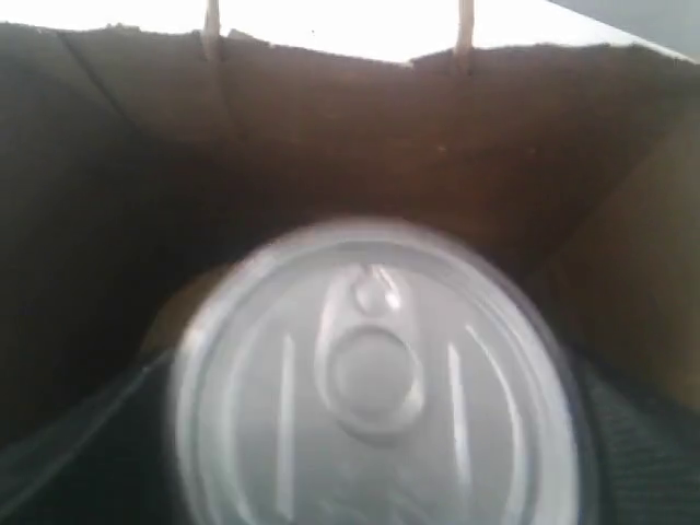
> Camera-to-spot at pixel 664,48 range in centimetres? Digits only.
48
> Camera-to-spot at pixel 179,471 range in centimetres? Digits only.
10
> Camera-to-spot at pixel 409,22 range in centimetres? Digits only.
50
